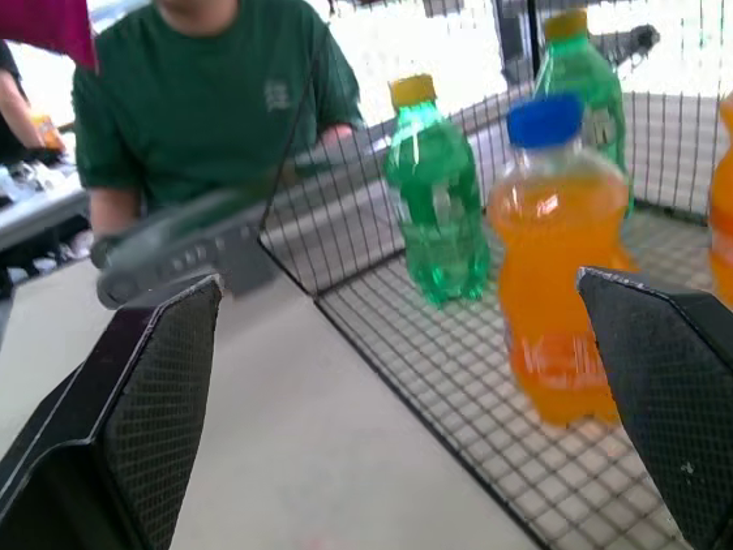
What's the z-distance of the surface at x=311, y=460 from the camera?
Answer:
0.279 meters.
What's the z-distance of the green shirt at pixel x=214, y=99 from the camera?
Answer:
0.818 meters.
What's the z-distance of the surface at x=179, y=284 from the camera?
Answer:
0.090 meters.
What's the z-distance of the surface at x=471, y=227 from the camera?
Answer:
0.351 meters.
What's the z-distance of the surface at x=360, y=262 from the camera?
Answer:
0.458 meters.
What's the z-distance of the surface at x=622, y=189 from the camera?
Answer:
0.225 meters.
